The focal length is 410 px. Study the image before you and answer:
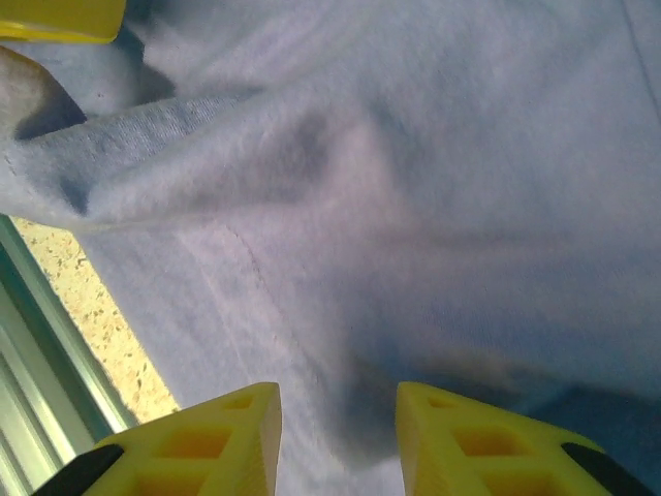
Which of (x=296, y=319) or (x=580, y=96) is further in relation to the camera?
(x=296, y=319)

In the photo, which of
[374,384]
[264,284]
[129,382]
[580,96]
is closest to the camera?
[580,96]

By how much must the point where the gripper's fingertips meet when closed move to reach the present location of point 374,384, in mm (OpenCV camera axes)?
(10, 2, 17)

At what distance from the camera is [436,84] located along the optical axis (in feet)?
0.302

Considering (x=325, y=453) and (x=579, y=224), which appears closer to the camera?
(x=579, y=224)

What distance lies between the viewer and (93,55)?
0.155 m

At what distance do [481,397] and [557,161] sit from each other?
5.7cm

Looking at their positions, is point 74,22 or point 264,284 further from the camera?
point 264,284

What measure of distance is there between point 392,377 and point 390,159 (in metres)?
0.057

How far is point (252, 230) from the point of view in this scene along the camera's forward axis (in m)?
0.128

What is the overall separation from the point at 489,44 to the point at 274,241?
7.8cm

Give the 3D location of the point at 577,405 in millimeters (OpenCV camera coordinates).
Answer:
(54, 34, 88)

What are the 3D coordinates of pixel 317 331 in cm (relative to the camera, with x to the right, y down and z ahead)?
(-0.4, 2.4, 12.2)

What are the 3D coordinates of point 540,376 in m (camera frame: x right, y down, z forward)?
(0.046, 0.028, 0.089)

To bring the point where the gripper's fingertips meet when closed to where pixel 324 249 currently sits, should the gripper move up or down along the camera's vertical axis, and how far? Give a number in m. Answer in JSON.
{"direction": "up", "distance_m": 0.035}

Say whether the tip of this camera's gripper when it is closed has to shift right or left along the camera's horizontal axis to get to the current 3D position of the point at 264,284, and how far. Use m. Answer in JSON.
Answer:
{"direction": "left", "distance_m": 0.023}

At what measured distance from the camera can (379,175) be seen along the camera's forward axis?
101 millimetres

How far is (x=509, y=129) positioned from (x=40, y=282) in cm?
19.9

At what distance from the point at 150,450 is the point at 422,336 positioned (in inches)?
2.61

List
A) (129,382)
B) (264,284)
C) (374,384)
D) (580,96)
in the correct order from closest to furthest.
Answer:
(580,96) < (374,384) < (264,284) < (129,382)

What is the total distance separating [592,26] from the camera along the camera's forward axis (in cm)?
8.2

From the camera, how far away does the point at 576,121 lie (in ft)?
0.280

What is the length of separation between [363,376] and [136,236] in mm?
100

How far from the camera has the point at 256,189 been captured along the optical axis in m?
0.112

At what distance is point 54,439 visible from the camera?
184 mm

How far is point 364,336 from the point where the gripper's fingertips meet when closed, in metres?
0.024

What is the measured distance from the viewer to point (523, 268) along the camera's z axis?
0.091m
